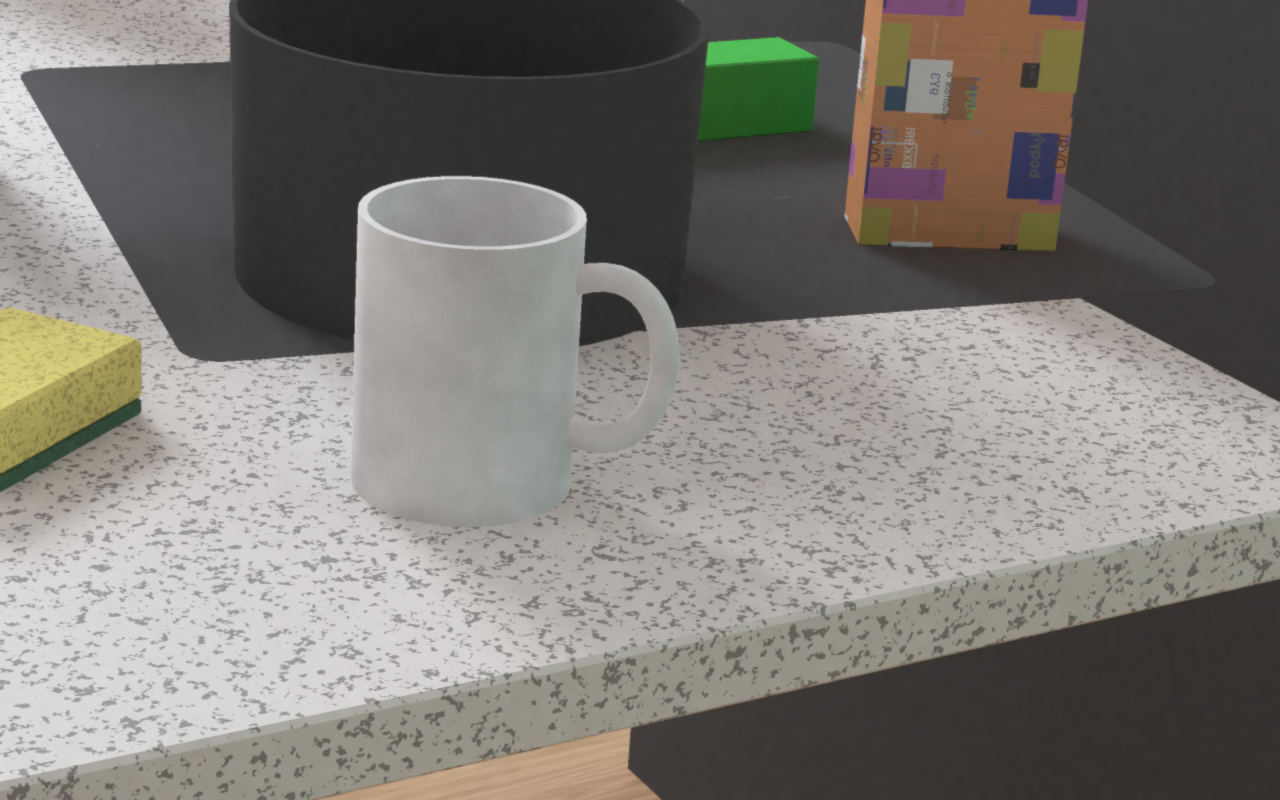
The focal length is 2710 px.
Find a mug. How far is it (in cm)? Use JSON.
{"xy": [482, 350], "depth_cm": 91.3}
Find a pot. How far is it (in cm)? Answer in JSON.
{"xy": [460, 126], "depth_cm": 104.9}
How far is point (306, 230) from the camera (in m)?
1.086
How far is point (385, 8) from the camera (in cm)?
122.0
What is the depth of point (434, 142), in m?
1.051
